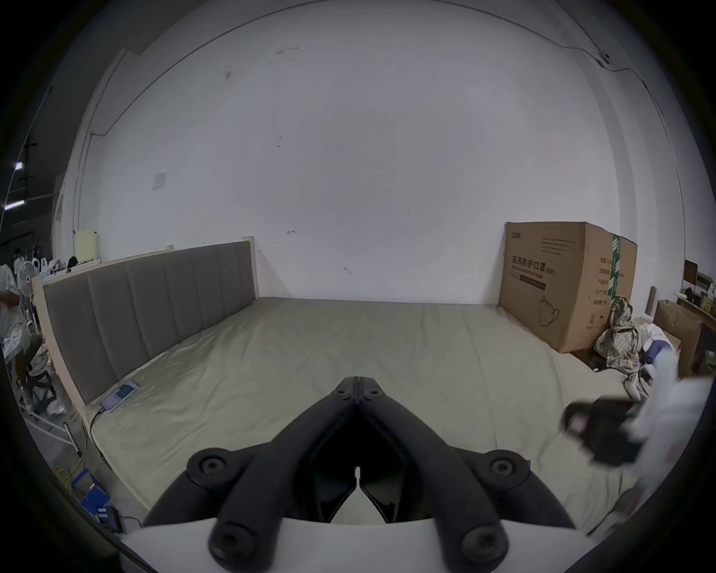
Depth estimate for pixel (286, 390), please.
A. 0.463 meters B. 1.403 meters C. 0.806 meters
A
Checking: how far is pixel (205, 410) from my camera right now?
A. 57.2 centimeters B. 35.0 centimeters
B
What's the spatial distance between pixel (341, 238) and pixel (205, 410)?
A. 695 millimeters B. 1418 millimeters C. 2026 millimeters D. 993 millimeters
D
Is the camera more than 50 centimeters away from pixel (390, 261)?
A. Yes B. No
A
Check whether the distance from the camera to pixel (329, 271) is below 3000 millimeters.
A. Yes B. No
A
